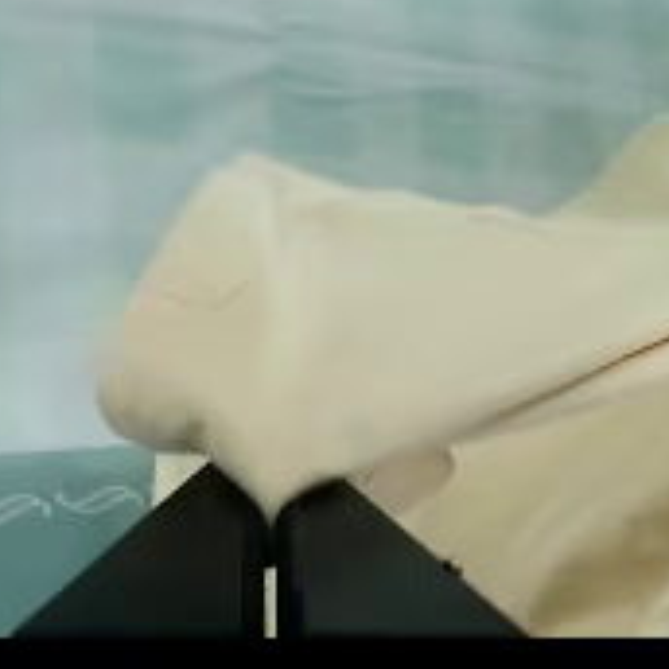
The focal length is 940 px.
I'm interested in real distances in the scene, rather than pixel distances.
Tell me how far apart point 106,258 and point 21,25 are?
9.4 cm

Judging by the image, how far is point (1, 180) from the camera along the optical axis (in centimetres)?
33.0

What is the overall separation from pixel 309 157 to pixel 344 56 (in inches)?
2.10

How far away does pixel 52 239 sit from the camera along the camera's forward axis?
1.100 feet

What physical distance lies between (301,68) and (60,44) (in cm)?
10.4

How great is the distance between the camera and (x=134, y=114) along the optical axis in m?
0.36

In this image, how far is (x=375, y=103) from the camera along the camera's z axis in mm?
417

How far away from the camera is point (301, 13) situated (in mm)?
406

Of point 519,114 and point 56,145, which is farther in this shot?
point 519,114

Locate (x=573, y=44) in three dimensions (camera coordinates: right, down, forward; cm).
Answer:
(12.2, -14.8, 48.4)

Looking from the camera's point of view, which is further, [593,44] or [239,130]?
[593,44]

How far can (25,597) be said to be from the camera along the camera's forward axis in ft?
1.02

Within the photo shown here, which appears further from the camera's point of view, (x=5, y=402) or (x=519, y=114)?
(x=519, y=114)

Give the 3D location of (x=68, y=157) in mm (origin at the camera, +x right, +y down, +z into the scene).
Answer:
(-99, -66, 344)

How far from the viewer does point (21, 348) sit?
32.3cm

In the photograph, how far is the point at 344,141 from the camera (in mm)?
405

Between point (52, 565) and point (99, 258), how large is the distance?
0.366ft

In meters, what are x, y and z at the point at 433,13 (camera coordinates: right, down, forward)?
(0.047, -0.151, 0.442)

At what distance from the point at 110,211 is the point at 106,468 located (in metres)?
0.10

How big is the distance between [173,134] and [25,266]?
0.08 m

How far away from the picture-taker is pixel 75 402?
12.97 inches
